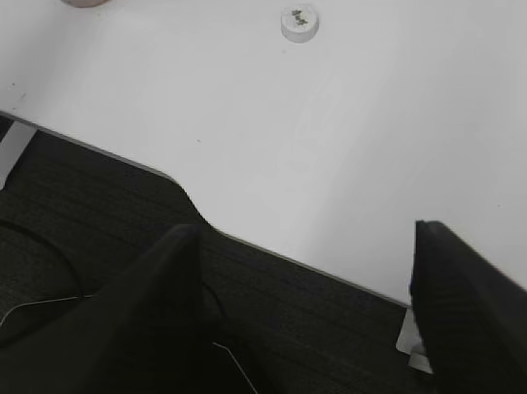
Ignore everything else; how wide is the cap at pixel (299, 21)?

Side to side, the width of the cap at pixel (299, 21) is about 30 millimeters.

